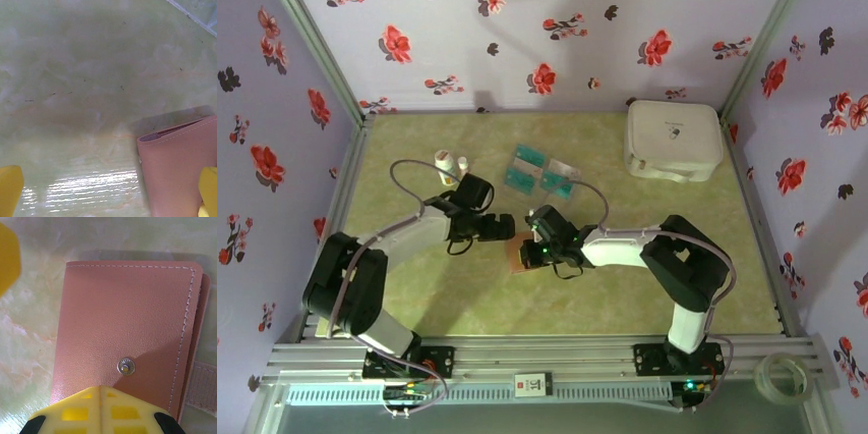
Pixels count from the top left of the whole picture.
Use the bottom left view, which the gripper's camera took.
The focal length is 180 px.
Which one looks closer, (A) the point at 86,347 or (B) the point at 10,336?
(A) the point at 86,347

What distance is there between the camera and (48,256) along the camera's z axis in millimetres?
132

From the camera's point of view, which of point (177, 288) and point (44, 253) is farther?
point (44, 253)

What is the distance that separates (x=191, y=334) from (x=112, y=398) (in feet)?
0.15

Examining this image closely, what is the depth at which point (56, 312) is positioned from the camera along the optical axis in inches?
5.04

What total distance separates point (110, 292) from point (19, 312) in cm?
9.6

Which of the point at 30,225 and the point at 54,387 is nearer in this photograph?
the point at 54,387

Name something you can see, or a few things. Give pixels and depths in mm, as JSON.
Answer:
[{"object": "snap button", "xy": [126, 366], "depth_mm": 90}]

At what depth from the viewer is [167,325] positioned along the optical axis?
0.08 m

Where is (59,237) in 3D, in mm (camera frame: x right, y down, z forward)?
(-37, -65, 127)

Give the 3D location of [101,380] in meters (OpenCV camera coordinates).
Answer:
(-0.004, 0.030, 0.095)

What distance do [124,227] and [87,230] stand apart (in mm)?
27

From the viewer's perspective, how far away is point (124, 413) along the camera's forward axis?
0.239 ft

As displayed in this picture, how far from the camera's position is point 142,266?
0.09m

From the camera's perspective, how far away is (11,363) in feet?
0.50

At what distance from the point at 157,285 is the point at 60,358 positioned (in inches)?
2.71

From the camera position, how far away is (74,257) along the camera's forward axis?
121mm

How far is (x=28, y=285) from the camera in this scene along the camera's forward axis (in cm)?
14.2
